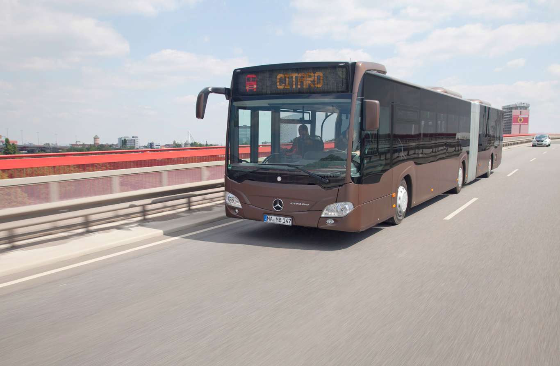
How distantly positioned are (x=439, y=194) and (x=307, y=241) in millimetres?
6415

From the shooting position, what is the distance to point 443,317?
3816 mm

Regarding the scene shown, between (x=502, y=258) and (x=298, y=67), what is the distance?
4007 millimetres

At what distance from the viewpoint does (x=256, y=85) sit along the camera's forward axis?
6895mm

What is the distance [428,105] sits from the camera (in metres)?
9.15

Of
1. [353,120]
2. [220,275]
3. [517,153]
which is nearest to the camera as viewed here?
[220,275]

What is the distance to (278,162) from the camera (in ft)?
21.8

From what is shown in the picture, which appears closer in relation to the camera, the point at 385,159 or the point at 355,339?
the point at 355,339

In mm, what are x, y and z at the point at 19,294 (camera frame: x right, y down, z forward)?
(-2863, 1219, 4594)

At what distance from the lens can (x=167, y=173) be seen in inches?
403

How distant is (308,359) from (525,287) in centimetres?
286

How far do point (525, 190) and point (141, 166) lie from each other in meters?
12.5

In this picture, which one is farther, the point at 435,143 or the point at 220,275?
the point at 435,143

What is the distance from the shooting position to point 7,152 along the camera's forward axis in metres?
19.7

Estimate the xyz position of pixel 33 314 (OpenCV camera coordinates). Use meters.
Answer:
(-2.38, 1.27, 4.04)

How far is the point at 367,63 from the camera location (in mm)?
6418

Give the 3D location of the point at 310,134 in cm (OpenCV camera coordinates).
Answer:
(46, -74, 639)

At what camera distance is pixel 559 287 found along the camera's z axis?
4.54m

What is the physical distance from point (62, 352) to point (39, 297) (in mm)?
1480

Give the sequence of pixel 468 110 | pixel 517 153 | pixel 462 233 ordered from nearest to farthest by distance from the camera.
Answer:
pixel 462 233, pixel 468 110, pixel 517 153

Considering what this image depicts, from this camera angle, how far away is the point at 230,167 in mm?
7180

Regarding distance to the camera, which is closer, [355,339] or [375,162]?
[355,339]

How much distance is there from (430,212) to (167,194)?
5763 millimetres
